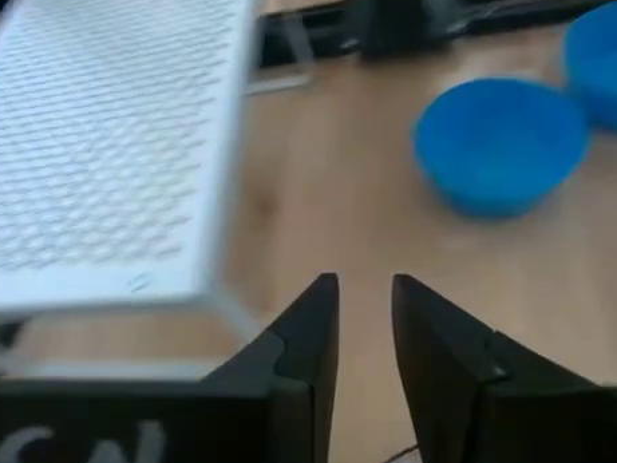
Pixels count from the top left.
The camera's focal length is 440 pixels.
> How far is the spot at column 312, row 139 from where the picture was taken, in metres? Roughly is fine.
Close to 0.48m.
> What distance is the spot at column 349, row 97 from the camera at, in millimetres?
501mm, roughly.
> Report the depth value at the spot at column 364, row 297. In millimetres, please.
Around 358mm.
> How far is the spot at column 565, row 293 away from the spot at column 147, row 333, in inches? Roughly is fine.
I get 13in.
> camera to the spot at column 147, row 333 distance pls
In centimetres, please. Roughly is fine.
Its depth is about 37cm.
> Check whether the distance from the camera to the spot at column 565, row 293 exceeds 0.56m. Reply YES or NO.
NO.
